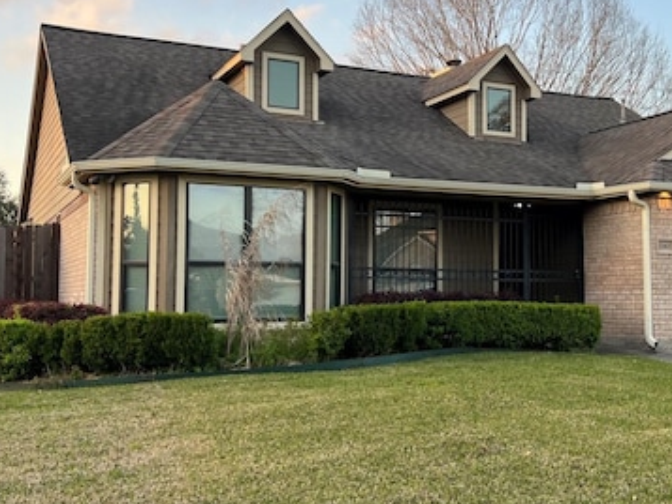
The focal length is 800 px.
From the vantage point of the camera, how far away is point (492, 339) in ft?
37.1

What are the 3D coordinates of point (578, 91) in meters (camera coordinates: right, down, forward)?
(9.19, -6.11, 29.19)

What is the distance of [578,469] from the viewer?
16.2 feet

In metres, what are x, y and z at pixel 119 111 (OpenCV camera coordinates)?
(-3.63, -2.38, 13.92)

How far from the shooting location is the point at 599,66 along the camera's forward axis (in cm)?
2934

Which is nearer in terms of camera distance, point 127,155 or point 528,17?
point 127,155

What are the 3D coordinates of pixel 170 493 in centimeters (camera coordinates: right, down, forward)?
(-95, 140, 480)

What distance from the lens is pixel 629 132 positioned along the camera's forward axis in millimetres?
15129

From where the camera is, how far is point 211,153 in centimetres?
1100

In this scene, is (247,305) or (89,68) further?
(89,68)

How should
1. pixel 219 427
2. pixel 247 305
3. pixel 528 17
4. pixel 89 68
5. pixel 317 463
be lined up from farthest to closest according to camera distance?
pixel 528 17, pixel 89 68, pixel 247 305, pixel 219 427, pixel 317 463

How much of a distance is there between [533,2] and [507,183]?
18.7 meters

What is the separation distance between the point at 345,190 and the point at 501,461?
25.0 ft

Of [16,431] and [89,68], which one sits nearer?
[16,431]

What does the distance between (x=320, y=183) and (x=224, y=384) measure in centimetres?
400

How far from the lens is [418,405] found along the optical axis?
6.88 m

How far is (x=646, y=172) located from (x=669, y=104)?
19.6 meters

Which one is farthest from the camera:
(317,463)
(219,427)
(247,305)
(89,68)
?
(89,68)

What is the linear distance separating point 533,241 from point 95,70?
8659 millimetres

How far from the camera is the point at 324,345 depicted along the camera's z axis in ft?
33.6

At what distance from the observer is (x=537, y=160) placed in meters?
14.6

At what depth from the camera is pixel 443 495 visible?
15.0 ft

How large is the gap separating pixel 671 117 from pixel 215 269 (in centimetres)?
915
